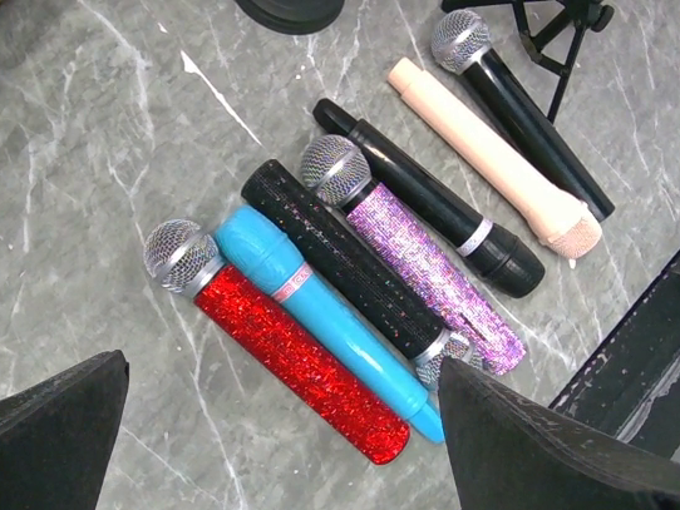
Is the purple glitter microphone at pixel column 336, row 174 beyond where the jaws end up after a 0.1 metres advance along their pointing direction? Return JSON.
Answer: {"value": true}
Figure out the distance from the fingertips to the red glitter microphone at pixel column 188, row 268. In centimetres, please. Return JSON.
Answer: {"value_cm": 23.2}
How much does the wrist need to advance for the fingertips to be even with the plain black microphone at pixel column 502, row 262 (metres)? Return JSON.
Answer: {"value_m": 0.229}
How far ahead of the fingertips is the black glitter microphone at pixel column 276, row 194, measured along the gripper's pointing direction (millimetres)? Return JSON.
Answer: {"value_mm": 236}
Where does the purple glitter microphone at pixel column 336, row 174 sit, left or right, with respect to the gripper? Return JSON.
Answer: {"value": "right"}
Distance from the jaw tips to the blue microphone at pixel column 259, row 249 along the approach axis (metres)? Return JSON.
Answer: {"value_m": 0.192}
